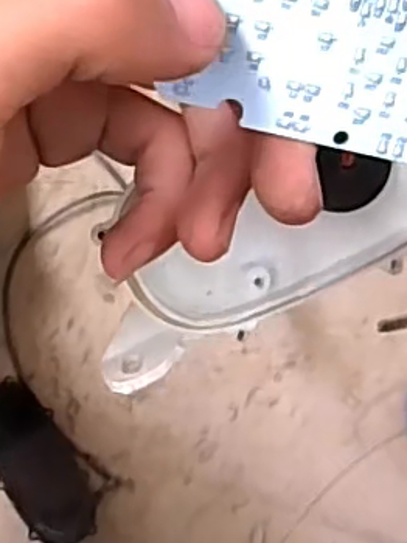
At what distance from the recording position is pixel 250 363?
72.1cm

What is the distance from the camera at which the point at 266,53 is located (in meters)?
0.165

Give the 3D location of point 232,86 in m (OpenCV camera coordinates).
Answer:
(0.005, -0.036, 0.168)

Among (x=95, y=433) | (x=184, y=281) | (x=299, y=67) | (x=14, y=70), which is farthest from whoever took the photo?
(x=95, y=433)

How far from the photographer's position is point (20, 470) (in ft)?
2.226

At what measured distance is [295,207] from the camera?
173mm

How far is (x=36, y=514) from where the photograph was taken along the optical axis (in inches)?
26.52

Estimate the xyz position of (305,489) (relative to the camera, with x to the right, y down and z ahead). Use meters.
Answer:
(0.080, 0.171, 0.719)

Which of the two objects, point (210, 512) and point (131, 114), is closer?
point (131, 114)

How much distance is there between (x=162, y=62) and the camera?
0.468 feet

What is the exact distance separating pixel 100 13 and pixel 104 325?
575 millimetres

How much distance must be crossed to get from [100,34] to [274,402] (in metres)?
0.606

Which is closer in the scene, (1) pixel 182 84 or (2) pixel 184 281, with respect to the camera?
(1) pixel 182 84

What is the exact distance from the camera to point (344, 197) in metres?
0.228

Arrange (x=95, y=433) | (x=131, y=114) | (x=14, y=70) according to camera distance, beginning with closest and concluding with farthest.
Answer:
(x=14, y=70)
(x=131, y=114)
(x=95, y=433)

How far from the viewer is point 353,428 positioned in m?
0.725

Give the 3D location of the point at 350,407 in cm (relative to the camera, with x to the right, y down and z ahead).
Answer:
(11.8, 10.8, 72.6)

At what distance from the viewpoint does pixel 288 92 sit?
16.9 cm

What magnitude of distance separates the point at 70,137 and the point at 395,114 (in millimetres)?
74

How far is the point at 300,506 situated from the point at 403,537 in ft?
0.287

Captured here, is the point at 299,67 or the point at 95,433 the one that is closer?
the point at 299,67

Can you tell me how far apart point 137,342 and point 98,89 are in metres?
0.067

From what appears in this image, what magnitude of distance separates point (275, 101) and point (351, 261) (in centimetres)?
7.1
